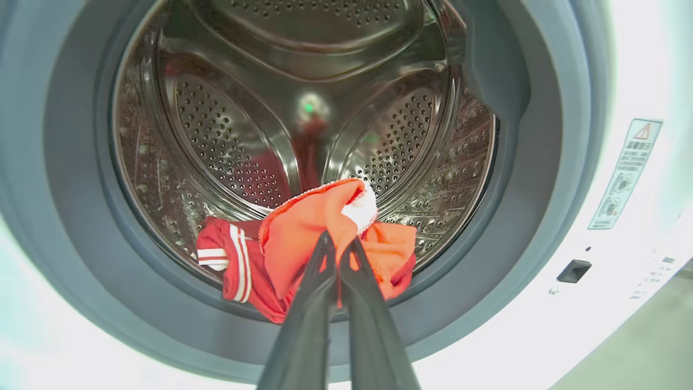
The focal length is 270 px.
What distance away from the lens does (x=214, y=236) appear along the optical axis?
0.258 meters

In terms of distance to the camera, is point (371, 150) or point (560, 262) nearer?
point (560, 262)

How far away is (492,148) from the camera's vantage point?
0.705 ft

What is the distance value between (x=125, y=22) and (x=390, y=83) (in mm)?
348

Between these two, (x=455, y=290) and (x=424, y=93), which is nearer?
(x=455, y=290)

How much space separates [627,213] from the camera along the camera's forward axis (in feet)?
0.580

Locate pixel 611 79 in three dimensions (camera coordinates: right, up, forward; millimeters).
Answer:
(133, 54, 125)

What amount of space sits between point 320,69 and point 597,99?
0.333 m

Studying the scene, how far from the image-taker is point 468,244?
9.15 inches

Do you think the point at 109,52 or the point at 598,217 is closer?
the point at 109,52

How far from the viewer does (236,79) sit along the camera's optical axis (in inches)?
15.59

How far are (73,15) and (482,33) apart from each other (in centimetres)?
18.4

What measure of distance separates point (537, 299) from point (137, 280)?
30.4cm

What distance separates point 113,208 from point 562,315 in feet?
1.168

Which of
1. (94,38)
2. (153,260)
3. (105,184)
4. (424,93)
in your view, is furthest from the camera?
(424,93)

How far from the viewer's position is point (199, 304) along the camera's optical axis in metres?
0.221

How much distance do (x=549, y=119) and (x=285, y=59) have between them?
343mm

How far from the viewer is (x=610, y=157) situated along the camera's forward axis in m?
0.151

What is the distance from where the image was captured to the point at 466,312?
0.680ft

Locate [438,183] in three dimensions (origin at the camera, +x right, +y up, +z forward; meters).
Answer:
(0.160, 0.009, 0.448)

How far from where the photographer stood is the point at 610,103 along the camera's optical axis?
5.19 inches

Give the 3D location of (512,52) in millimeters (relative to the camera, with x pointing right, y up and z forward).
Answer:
(93, 75, 143)

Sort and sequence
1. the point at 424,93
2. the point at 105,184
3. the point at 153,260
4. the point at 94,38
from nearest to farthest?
the point at 94,38 → the point at 105,184 → the point at 153,260 → the point at 424,93
